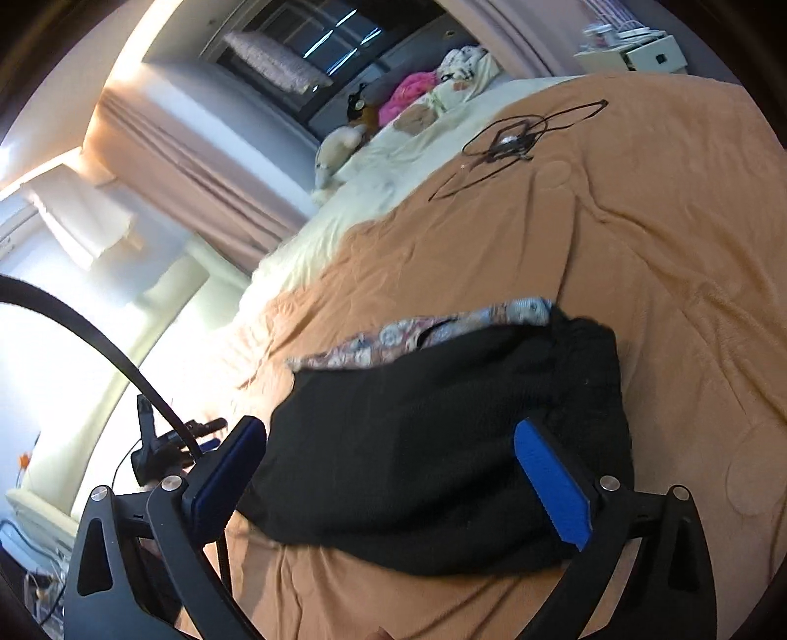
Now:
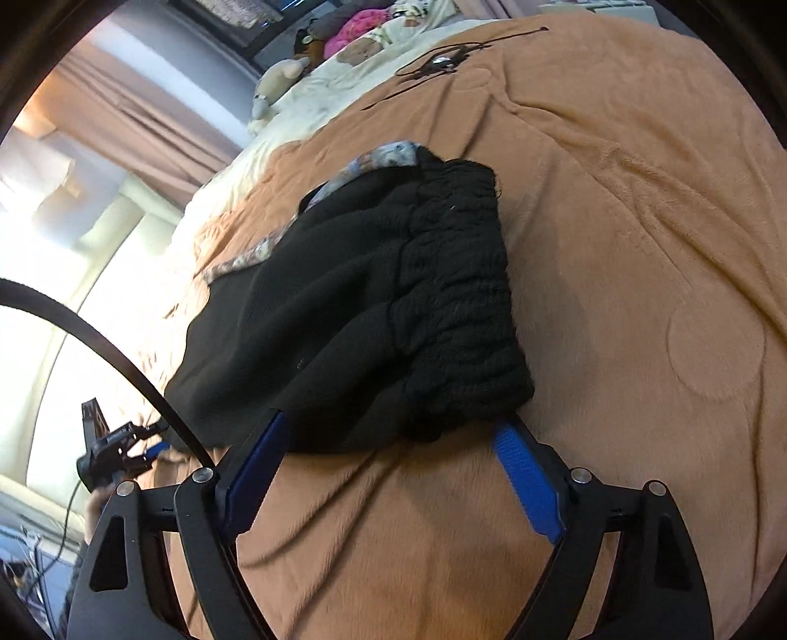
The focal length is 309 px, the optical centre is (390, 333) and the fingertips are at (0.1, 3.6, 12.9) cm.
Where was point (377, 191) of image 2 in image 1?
[506, 342]
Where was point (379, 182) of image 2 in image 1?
[509, 334]
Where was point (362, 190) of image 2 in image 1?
[491, 339]
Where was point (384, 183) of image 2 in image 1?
[514, 336]
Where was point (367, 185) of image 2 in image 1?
[497, 335]
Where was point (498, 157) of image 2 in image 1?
[598, 286]
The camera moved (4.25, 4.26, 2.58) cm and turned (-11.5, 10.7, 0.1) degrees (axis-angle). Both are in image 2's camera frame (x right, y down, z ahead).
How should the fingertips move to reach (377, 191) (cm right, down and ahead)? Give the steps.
In image 1: (506, 342)
Lens distortion: too large to triangulate
Depth ~ 13.7 cm
Right of the camera ~ -0.6 cm
Down from the camera ~ -6.8 cm
From the fingertips = (right, down, depth) - fingertips = (-0.6, -6.8, 13.7) - (0.1, 3.6, 12.9) = (-0.7, -10.4, 0.8) cm
If I closed now, would that point be between the fingertips? no
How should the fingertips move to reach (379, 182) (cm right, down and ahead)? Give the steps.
In image 1: (509, 334)
Lens distortion: too large to triangulate
Depth ~ 13.7 cm
Right of the camera ~ -0.6 cm
Down from the camera ~ -7.3 cm
From the fingertips = (right, down, depth) - fingertips = (-0.6, -7.3, 13.7) - (0.1, 3.6, 12.9) = (-0.7, -10.9, 0.8) cm
If I closed now, would that point be between the fingertips? no
